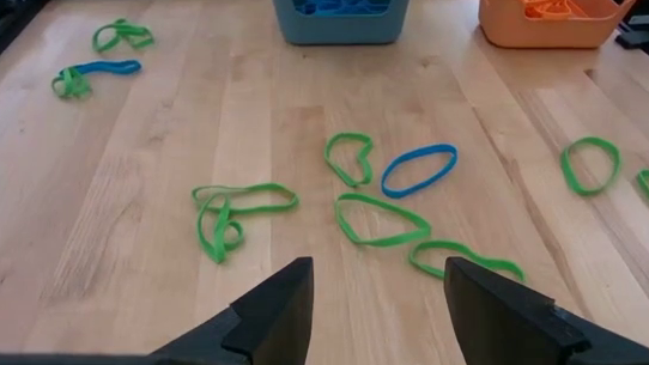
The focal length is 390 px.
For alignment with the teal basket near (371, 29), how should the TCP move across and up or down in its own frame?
0.016 m right / 0.100 m up
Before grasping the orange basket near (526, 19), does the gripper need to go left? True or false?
false
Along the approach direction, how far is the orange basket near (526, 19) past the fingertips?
0.353 m
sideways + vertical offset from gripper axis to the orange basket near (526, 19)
0.177 m right / 0.109 m up
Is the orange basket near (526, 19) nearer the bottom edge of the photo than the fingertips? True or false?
false
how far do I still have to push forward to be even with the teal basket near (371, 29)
0.367 m
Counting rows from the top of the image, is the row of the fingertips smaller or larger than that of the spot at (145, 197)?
larger
